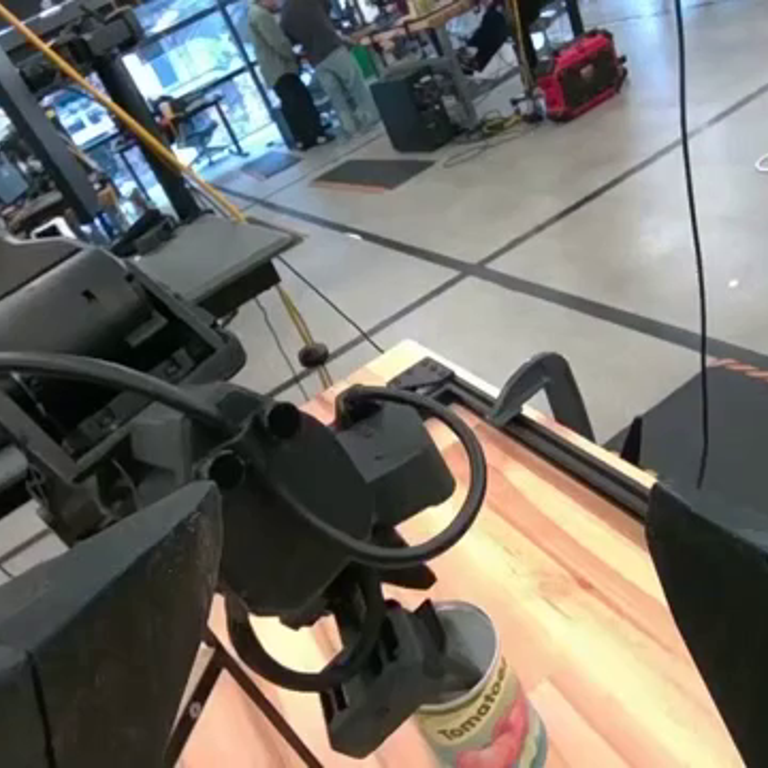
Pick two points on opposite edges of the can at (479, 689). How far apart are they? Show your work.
Physical size ≈ 4.9 cm
Edge pixels: (419, 719), (513, 673)
Size in pixels = sqrt((513 - 419)^2 + (719 - 673)^2) = 105 px
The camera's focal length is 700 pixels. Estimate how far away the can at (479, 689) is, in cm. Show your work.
Depth = focal length * physical size / size in pixels = 700 * 4.9 / 105 = 32.7 cm
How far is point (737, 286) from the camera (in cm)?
221.0
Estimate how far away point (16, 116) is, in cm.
85.4
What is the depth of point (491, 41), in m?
4.779
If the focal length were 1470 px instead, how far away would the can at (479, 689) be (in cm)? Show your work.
Depth = focal length * physical size / size in pixels = 1470 * 4.9 / 105 = 68.6 cm
